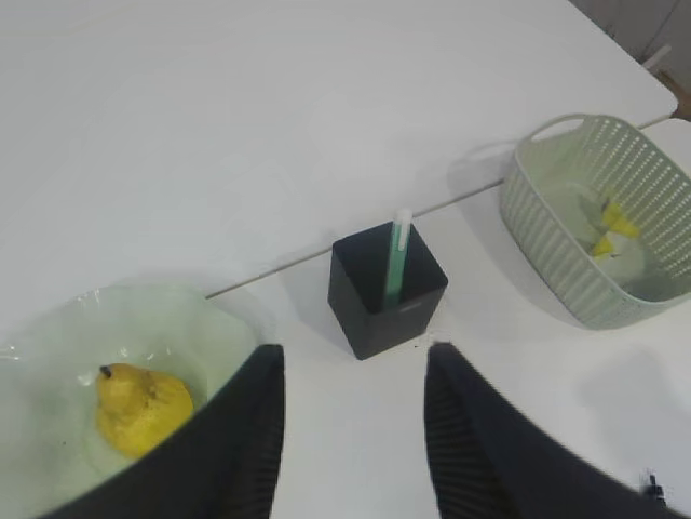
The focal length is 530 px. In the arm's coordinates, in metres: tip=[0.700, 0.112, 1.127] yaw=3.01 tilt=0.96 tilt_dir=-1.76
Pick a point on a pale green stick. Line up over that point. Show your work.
Pale green stick: at (395, 257)
Spot straight below the gripper: below the image
Gap right in the image ≈ 0.060 m
Gap up in the image ≈ 0.193 m
Image right, in the arm's axes = (cos(yaw), sin(yaw)) = (cos(3.01), sin(3.01)) = (-0.991, 0.131)
Image up, in the arm's axes = (-sin(yaw), cos(yaw)) = (-0.131, -0.991)
Move = gap right × image right + gap up × image up = 0.060 × (-0.991, 0.131) + 0.193 × (-0.131, -0.991) = (-0.085, -0.183) m
New position = tip + move = (0.700, 0.112) + (-0.085, -0.183) = (0.615, -0.071) m
Distance to move = √((-0.085)² + (-0.183)²) = 0.202 m
Lined up before moving (within 0.02 m)? 0.202 ≥ 0.02, so no
